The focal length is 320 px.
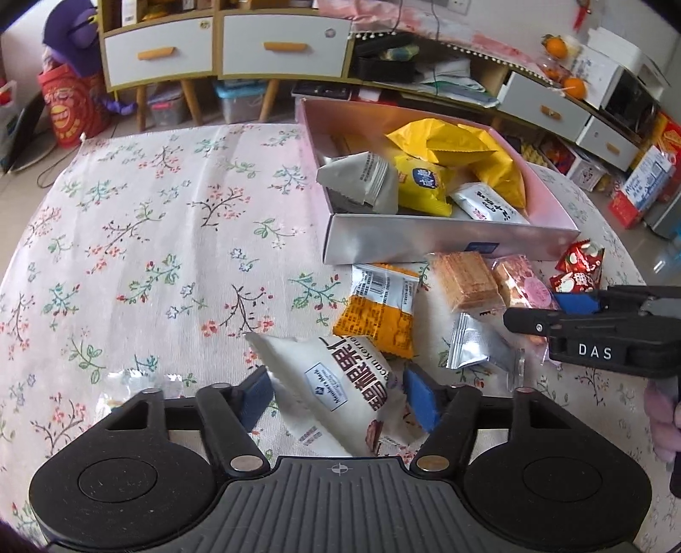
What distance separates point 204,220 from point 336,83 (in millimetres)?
891

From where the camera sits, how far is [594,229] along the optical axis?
34.8cm

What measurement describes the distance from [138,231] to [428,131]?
27.4 cm

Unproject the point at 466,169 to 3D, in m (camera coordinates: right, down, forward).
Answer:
(0.148, -0.148, 0.337)

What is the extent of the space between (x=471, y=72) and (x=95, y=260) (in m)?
1.269

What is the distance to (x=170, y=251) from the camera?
21.3cm

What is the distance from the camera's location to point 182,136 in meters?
0.300

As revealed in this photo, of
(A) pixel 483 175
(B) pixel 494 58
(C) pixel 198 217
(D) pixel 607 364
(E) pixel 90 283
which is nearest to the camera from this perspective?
(D) pixel 607 364

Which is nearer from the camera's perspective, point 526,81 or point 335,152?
point 335,152

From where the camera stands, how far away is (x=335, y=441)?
0.383 ft

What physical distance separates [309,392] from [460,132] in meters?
0.271

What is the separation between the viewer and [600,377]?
0.670 ft

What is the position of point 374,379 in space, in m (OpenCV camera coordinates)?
(0.014, 0.036, 0.132)

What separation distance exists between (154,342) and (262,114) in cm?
98.7

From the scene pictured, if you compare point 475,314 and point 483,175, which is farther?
point 483,175

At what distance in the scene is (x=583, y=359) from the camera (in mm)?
128

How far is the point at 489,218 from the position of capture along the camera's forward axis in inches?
10.35

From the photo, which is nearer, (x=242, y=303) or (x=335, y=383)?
(x=335, y=383)

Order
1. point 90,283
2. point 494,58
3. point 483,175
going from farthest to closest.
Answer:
point 494,58
point 483,175
point 90,283

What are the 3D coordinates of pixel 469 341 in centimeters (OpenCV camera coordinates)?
(8.0, 3.0, 18.7)

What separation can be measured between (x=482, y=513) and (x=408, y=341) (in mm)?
145

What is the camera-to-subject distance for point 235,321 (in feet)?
0.628

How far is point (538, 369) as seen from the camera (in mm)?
200
